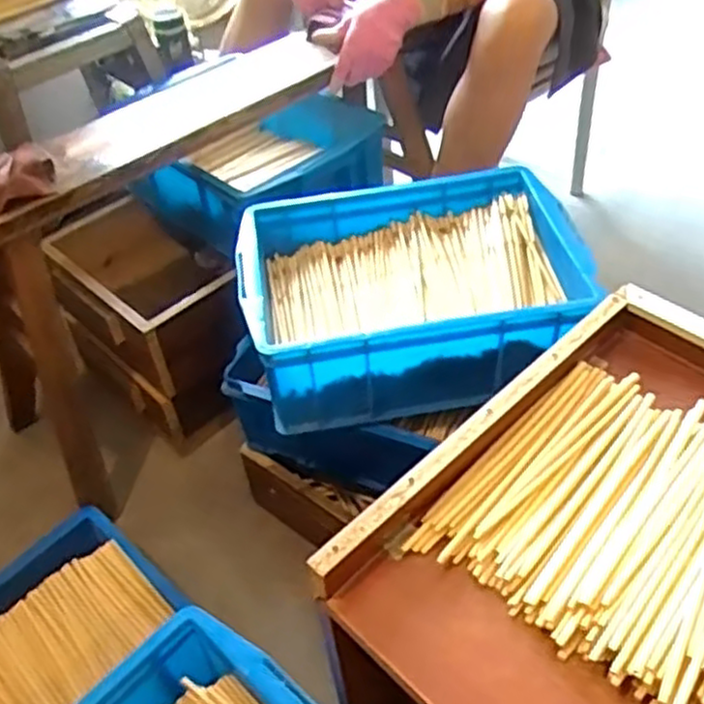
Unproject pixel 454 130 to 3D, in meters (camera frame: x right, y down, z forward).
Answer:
(0.164, -0.357, 1.206)

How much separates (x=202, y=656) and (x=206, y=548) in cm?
44.2

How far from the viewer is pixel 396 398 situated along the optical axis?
92.8cm

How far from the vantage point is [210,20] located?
2320 mm

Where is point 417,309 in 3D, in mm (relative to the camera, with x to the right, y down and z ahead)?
(81, -52, 929)

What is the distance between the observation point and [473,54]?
114.4 centimetres

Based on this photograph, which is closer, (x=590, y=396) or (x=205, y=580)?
(x=590, y=396)

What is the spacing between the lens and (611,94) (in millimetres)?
2213

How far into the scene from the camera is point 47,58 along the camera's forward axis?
1275 millimetres

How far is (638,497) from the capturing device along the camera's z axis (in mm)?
563

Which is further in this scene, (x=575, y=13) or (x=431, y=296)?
(x=575, y=13)

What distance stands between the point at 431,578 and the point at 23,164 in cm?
76.1

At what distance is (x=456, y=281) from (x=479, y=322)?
0.380ft

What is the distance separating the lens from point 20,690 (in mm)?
913

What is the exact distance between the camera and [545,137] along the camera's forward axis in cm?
172.9

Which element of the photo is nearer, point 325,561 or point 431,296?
point 325,561

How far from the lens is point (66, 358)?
1.137 meters

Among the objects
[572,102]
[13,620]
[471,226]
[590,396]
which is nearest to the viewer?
[590,396]

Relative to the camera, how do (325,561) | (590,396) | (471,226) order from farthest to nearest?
(471,226)
(590,396)
(325,561)

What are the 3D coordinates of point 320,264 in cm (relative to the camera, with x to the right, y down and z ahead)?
(-4.4, -12.1, 104.0)

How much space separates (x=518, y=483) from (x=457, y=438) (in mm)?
59

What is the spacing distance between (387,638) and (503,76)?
2.975 feet

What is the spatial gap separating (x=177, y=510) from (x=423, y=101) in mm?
830
